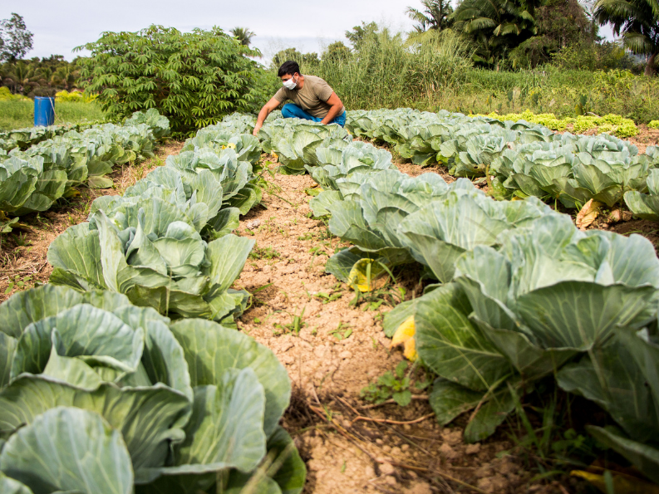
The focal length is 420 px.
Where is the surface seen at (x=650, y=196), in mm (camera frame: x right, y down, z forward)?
(2087, -330, 2731)

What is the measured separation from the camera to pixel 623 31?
31.5 meters

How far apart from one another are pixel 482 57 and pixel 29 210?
4410cm

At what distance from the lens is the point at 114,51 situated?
10.1 meters

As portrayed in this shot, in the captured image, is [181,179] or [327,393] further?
[181,179]

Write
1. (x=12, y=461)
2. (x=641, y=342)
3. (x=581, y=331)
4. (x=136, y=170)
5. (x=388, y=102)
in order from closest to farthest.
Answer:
(x=12, y=461), (x=641, y=342), (x=581, y=331), (x=136, y=170), (x=388, y=102)

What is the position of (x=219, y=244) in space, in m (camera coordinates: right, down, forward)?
(-0.56, -0.01, 2.15)

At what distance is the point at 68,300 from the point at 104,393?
0.49m

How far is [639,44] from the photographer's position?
98.3ft

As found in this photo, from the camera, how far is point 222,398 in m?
1.08

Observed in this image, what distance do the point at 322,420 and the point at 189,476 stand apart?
665 mm

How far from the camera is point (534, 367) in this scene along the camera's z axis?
132cm

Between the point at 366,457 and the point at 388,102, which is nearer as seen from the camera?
the point at 366,457

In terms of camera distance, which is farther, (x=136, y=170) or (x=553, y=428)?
(x=136, y=170)

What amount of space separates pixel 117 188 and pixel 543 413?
531cm

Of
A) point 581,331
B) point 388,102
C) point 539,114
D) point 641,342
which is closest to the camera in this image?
point 641,342

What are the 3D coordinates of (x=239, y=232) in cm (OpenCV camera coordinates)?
(-77, -13, 360)

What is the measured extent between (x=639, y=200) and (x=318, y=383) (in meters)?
2.61

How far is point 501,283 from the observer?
4.54 feet

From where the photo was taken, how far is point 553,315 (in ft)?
4.05

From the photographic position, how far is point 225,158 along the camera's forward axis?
3.62 meters

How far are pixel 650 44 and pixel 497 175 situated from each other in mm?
37041

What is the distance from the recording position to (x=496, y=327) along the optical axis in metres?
1.37
